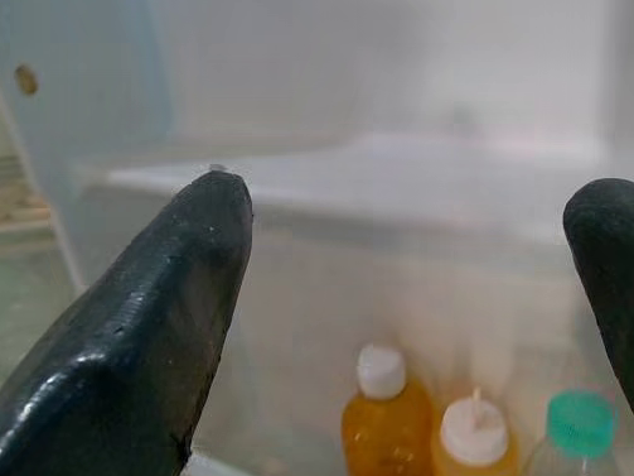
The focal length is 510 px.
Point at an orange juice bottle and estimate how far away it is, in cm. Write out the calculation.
Pixel: (388, 417)
Edge pixels: (343, 416), (431, 416)
Size in pixels = 431 − 343 = 88 px
True size ≈ 5.6 cm
Depth = focal length × true size ÷ size in pixels = 510 × 5.6 ÷ 88 = 32.5 cm
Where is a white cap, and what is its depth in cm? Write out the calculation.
Pixel: (380, 368)
Edge pixels: (381, 346), (381, 399)
Size in pixels = 399 − 346 = 53 px
True size ≈ 3.1 cm
Depth = focal length × true size ÷ size in pixels = 510 × 3.1 ÷ 53 = 29.8 cm
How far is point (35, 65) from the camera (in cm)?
27.0
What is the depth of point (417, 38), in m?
0.24
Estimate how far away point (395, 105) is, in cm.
26.1
